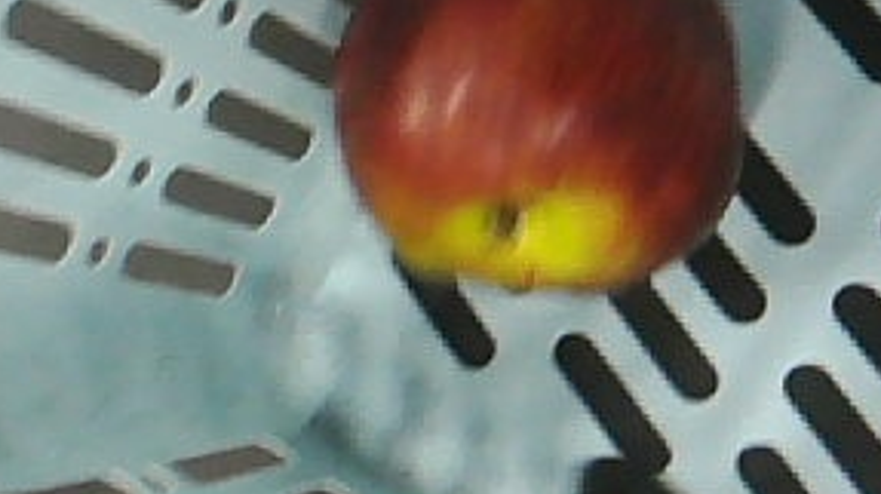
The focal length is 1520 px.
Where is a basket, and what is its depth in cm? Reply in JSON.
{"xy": [35, 222], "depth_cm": 25.7}
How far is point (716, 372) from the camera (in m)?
0.29
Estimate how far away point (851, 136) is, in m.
0.29
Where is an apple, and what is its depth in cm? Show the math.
Location: (532, 81)
Opposite edges: (336, 94), (733, 50)
Size in the image = √((733 − 336)² + (94 − 50)²) = 399 px
True size ≈ 6.7 cm
Depth = focal length × true size ÷ size in the image = 1520 × 6.7 ÷ 399 = 25.5 cm
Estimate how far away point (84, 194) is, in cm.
25.8
